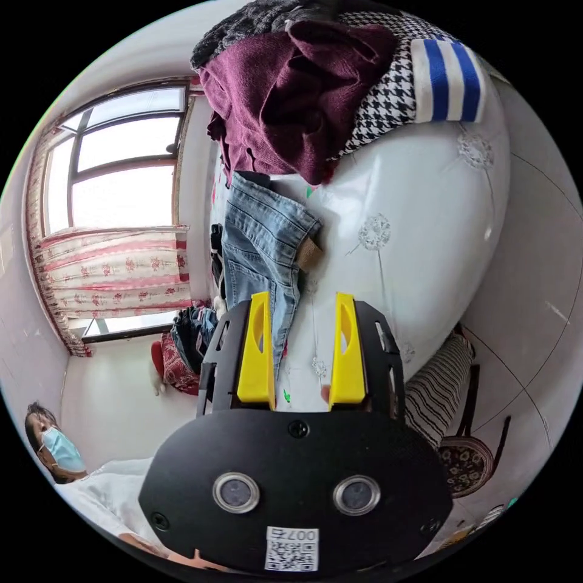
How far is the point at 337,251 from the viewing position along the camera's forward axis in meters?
0.239

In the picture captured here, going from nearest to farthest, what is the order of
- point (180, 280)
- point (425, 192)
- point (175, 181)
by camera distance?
point (425, 192) → point (175, 181) → point (180, 280)

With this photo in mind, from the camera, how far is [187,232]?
79.82 inches

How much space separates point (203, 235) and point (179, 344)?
5.607ft

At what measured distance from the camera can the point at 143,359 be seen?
6.695 ft

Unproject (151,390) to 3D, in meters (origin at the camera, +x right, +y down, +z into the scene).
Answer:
(-2.148, 1.430, 1.847)

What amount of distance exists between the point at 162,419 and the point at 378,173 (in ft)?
10.124

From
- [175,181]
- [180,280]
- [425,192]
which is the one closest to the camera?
[425,192]

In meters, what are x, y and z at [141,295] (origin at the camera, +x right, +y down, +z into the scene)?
(-2.335, -0.032, 2.053)

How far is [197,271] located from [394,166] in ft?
9.300

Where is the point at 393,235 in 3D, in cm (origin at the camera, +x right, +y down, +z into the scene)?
(11.3, -6.8, 16.0)

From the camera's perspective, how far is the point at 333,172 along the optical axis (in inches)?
8.70

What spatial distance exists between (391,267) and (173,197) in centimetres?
262.9

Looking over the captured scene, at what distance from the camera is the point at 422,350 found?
6.17 inches

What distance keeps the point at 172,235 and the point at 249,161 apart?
2117 millimetres

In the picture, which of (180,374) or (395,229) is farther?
(180,374)

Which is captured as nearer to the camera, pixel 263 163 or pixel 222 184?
pixel 263 163

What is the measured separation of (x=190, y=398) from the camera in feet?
6.476

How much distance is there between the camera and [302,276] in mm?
320

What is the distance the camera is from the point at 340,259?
0.235 meters

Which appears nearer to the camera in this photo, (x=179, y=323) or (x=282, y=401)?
(x=282, y=401)

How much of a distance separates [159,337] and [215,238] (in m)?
2.201

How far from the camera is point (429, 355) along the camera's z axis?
0.151 meters
